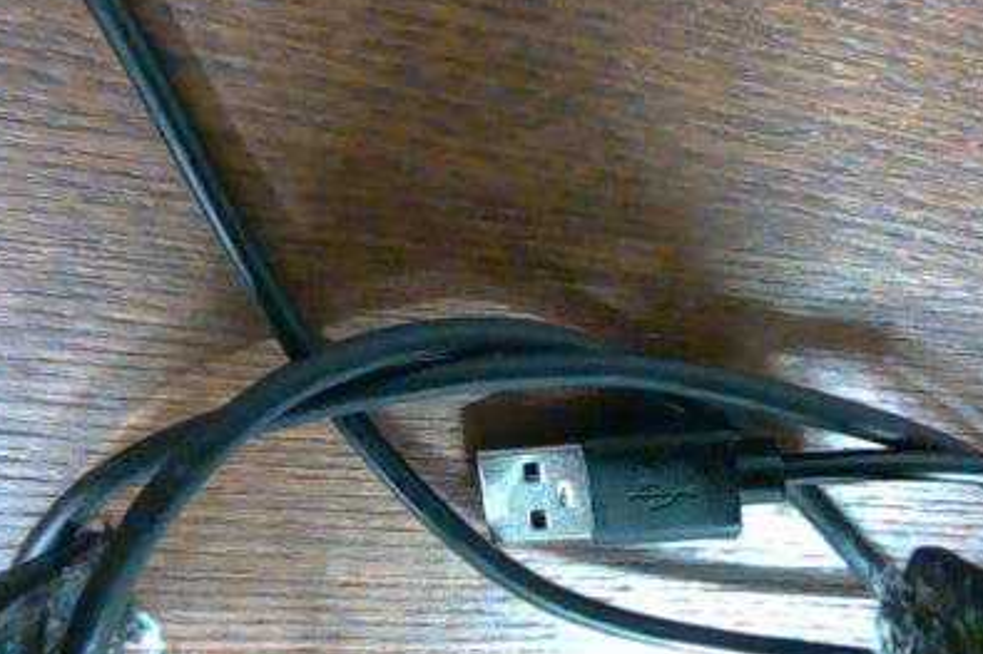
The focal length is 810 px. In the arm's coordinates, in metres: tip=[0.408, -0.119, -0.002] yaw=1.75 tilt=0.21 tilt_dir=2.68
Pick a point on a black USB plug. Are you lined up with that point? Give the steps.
Black USB plug: pixel (638, 491)
Spot straight below the gripper: (513, 553)
Offset right in the image: about 0.014 m
Offset up in the image: about 0.010 m
Image right, in the arm's axes = (cos(yaw), sin(yaw)) = (cos(1.75), sin(1.75)) = (-0.178, 0.984)
Image up, in the arm's axes = (-sin(yaw), cos(yaw)) = (-0.984, -0.178)
Move = offset right * image right + offset up * image up = 0.014 * (-0.178, 0.984) + 0.010 * (-0.984, -0.178) = (-0.012, 0.012) m
New position = tip + move = (0.408, -0.119) + (-0.012, 0.012) = (0.396, -0.107) m
Length of the move = sqrt((-0.012)^2 + 0.012^2) = 0.017 m
Lined up (within 0.02 m)? 0.017 < 0.02, so yes
